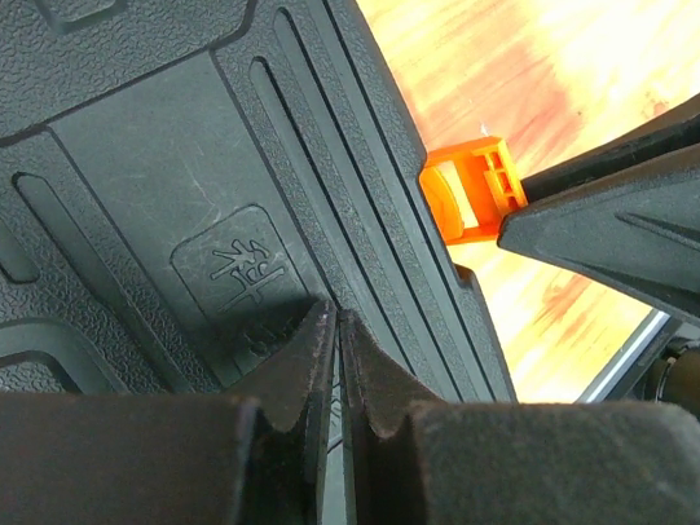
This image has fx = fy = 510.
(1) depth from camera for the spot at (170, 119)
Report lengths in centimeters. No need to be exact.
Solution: Somewhere near 12 centimeters.
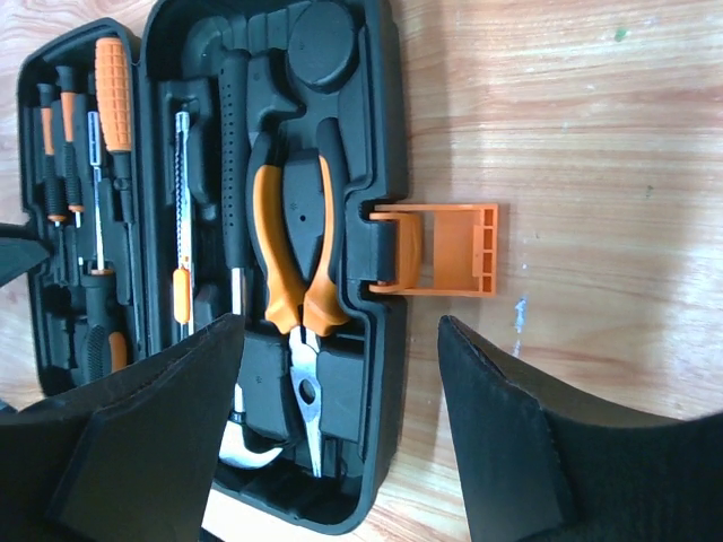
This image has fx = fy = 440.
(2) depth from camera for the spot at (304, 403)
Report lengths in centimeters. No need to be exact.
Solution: Somewhere near 20 centimeters.
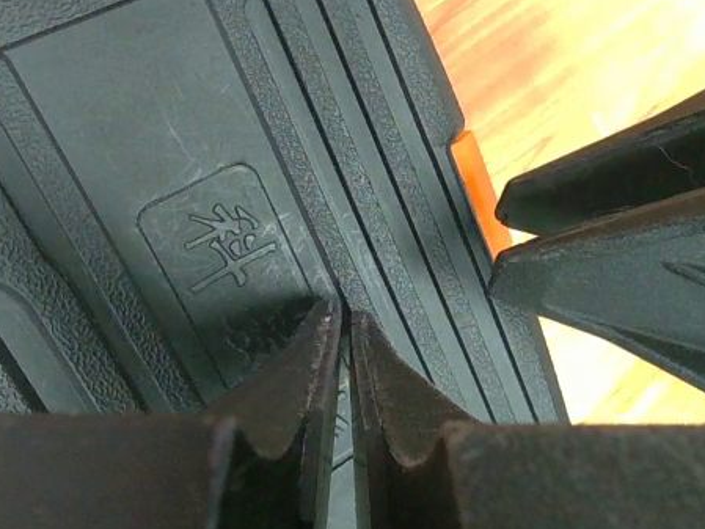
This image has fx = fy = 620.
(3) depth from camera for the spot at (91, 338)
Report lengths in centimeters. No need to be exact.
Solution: Somewhere near 12 centimeters.
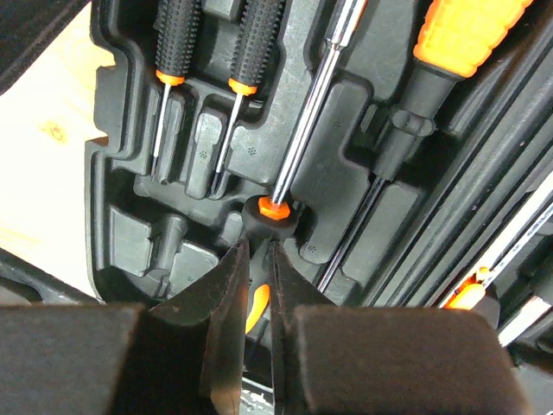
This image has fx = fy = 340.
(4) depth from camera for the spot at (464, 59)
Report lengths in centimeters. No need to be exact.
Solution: Somewhere near 10 centimeters.
